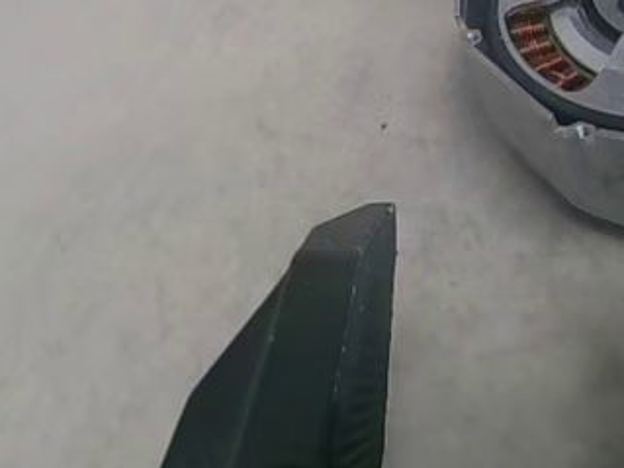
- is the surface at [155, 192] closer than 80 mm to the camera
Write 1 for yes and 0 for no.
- 0
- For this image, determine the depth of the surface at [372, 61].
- 179 mm.
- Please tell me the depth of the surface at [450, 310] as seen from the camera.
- 130 mm.
